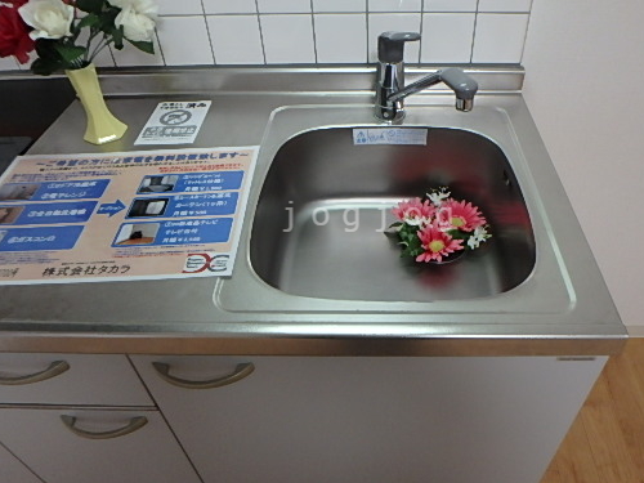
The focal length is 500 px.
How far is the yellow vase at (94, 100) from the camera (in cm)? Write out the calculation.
Edges: (87, 66), (108, 143)
True size ≈ 13.7 cm
Apparent size = √((108 − 87)² + (143 − 66)²) = 80 px
Distance = focal length × true size / apparent size = 500 × 13.7 / 80 = 85.6 cm
